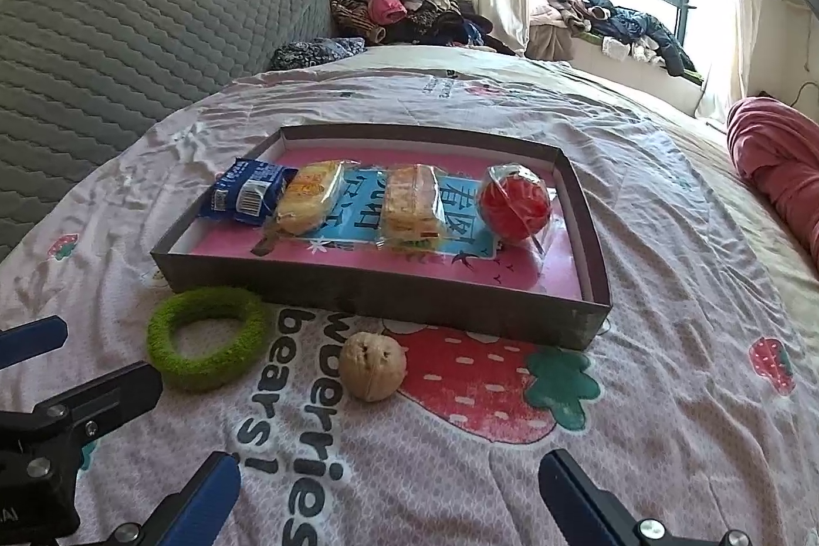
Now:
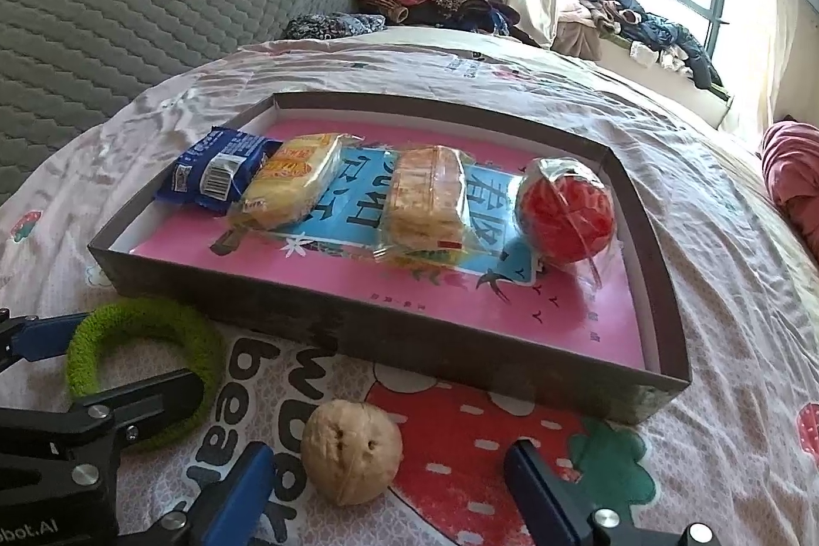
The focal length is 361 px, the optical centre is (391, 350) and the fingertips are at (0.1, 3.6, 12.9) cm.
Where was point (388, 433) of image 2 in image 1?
[396, 348]
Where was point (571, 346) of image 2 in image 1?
[521, 289]
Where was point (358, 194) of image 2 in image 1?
[360, 206]
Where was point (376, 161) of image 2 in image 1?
[371, 179]
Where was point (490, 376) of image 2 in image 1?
[466, 319]
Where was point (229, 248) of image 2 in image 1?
[266, 250]
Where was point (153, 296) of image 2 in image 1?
[210, 287]
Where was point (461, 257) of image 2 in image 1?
[439, 243]
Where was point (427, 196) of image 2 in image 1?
[411, 202]
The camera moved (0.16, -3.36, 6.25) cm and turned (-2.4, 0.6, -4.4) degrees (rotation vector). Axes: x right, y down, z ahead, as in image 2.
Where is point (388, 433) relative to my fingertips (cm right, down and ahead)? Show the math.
Match in image 1: (396, 348)
Lens distortion: small
Corrected for the turn = (396, 348) rotated by (2.4, -0.6, 4.4) degrees = (393, 333)
Disparity in y = 333 - 433 = -100 px
Pixels from centre = 333 - 350 = -17 px
Depth = (focal length * move down - pixels from centre * move ahead) / disparity = (361 * (-3.36) - (-17) * 6.25) / (-100) = (-1212.96 - (-106.25)) / (-100) = -1106.71 / (-100) = 11.1 cm
Right of the camera = (x - centre x) * depth / focal length = (388 - 391) * 11.1 / 361 = -0.1 cm
Down from the camera = (y - centre y) * depth / focal length = (433 - 350) * 11.1 / 361 = 2.6 cm
From the fingertips = (right, down, depth) - fingertips = (-0.1, 2.6, 11.1) - (0.1, 3.6, 12.9) = (-0.2, -1.0, -1.8) cm
Between the fingers? maybe
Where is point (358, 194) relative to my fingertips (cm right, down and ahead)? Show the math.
Match in image 1: (360, 206)
Lens distortion: small
Corrected for the turn = (360, 206) rotated by (2.4, -0.6, 4.4) degrees = (368, 186)
Disparity in x = 368 - 358 = 10 px
Pixels from centre = 368 - 391 = -23 px
Depth = (focal length * move right - pixels from centre * move ahead) / disparity = (361 * 0.16 - (-23) * 6.25) / 10 = (57.76 - (-143.75)) / 10 = 201.51 / 10 = 20.2 cm
Right of the camera ~ -2.0 cm
Down from the camera ~ -9.3 cm
From the fingertips = (right, down, depth) - fingertips = (-2.0, -9.3, 20.2) - (0.1, 3.6, 12.9) = (-2.1, -12.9, 7.3) cm
Between the fingers? no
